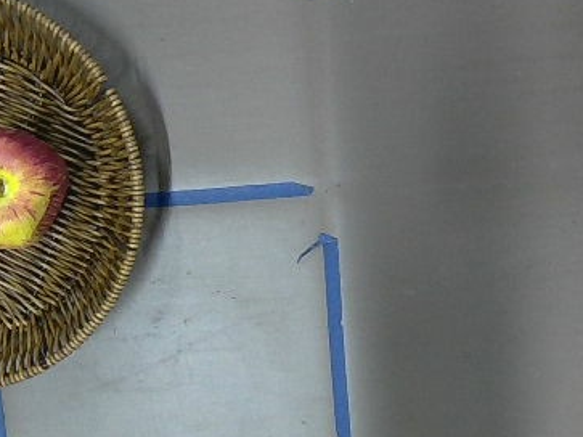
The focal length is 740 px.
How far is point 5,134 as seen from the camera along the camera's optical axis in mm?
443

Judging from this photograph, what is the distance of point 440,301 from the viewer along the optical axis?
1.615ft

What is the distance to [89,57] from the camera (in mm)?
459

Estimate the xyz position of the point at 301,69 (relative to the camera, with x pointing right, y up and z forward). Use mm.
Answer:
(6, 96, 487)

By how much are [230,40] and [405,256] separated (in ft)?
0.59

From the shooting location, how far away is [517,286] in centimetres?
48.8

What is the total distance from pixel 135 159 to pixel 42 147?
0.178 feet

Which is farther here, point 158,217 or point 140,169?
point 158,217

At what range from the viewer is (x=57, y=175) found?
1.493ft

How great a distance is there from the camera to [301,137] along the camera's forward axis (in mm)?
490

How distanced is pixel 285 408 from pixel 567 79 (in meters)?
0.29

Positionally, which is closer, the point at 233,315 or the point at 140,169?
the point at 140,169

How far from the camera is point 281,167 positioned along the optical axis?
1.617ft

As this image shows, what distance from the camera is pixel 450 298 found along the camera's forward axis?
0.49 m

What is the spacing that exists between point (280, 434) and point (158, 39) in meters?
0.28

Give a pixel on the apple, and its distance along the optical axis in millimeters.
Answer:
(5, 188), 438 millimeters

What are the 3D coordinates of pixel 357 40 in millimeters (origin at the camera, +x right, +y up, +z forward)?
(42, 114, 483)
